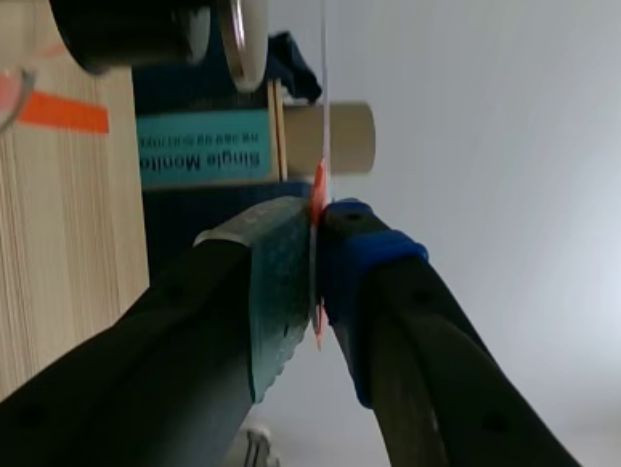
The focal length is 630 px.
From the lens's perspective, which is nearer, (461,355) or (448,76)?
(461,355)

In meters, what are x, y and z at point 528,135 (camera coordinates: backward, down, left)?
(-1.176, -0.190, -0.423)

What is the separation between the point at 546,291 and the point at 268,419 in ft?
3.708

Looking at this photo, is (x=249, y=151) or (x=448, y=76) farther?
(x=448, y=76)

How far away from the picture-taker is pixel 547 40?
3.303 feet

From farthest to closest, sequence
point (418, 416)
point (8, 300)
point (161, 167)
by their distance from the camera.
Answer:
point (161, 167) > point (8, 300) > point (418, 416)

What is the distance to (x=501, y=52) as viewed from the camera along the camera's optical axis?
1.030 meters

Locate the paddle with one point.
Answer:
[324, 68]

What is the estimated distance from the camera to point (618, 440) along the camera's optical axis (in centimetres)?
236.5

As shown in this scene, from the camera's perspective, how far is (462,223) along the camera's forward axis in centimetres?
140.4

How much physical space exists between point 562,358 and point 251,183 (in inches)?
63.44

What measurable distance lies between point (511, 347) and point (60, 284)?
1.682m

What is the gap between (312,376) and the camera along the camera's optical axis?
2.004 metres

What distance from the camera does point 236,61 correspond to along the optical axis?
5.11 inches

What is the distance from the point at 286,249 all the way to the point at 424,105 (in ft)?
3.493

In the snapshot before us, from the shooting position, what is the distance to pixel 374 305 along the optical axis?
9.8cm

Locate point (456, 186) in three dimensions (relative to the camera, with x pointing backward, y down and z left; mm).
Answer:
(-1303, -98, -309)

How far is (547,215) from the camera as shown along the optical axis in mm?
1363
